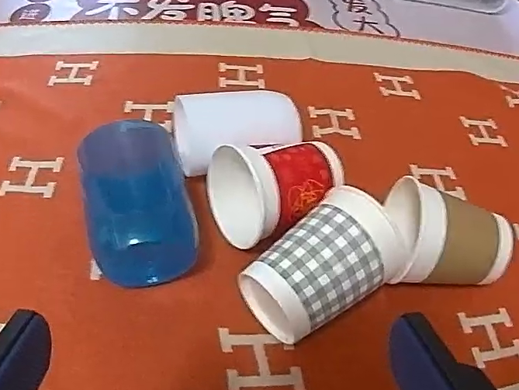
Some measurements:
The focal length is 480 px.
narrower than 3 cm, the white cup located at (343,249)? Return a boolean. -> false
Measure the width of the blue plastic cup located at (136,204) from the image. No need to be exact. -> 7 cm
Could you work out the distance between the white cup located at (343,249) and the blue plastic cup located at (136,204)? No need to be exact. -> 13 cm
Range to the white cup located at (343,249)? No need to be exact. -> 27 cm
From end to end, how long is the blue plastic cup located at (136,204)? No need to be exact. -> 12 cm
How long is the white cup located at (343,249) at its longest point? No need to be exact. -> 10 cm
